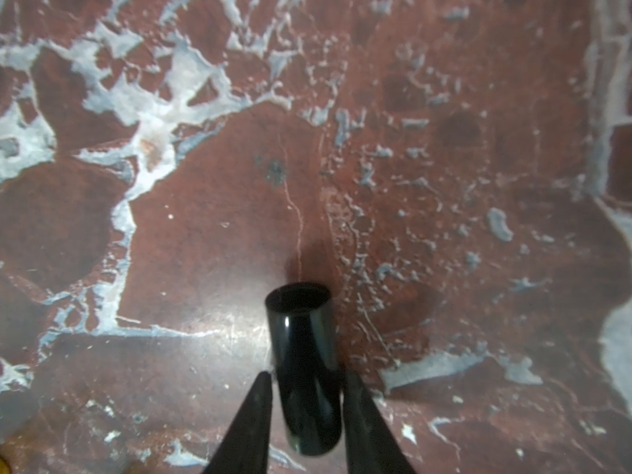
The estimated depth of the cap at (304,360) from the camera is 8.1 cm.
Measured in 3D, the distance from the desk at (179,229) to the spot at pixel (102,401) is 9.2 cm.
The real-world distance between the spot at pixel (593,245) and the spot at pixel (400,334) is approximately 5.8 cm.
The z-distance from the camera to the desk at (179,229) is 9.3 cm.
